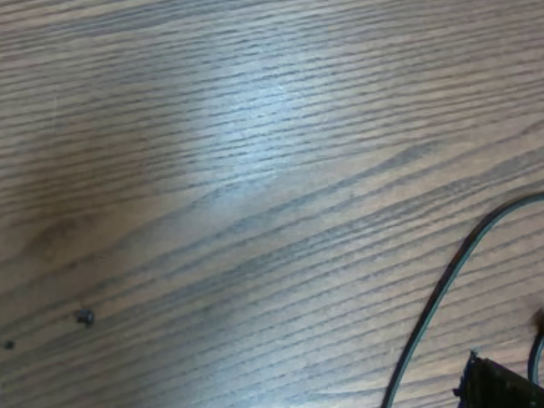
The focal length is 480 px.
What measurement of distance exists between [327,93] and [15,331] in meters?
0.197

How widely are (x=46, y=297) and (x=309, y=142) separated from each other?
15.3 cm

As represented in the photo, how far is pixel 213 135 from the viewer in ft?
0.777

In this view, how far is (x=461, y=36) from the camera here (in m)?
0.254

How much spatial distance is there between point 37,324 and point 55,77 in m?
0.122

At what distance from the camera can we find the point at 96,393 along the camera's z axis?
0.786 feet

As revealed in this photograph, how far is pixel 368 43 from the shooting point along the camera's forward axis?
0.808 feet

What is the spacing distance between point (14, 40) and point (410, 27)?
193 millimetres

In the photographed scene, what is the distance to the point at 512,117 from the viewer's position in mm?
264

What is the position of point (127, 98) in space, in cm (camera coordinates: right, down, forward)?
(-7.0, -5.1, 22.8)

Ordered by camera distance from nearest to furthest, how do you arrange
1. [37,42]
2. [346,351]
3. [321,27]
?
[37,42], [321,27], [346,351]

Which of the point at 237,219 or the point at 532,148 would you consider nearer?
the point at 237,219

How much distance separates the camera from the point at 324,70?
0.244m

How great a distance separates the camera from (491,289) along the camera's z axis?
272 millimetres

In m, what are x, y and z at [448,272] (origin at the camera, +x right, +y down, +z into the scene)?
(0.095, 0.037, 0.267)

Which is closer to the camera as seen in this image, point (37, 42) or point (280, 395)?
point (37, 42)

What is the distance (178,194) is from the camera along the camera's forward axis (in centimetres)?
23.7

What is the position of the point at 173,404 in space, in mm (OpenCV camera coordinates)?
(-52, 105, 248)

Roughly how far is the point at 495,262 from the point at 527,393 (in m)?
0.207

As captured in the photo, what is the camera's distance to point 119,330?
0.238 m

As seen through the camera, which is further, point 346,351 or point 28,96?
point 346,351

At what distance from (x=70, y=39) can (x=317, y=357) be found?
0.203m

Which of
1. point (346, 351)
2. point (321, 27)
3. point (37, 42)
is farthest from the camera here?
point (346, 351)
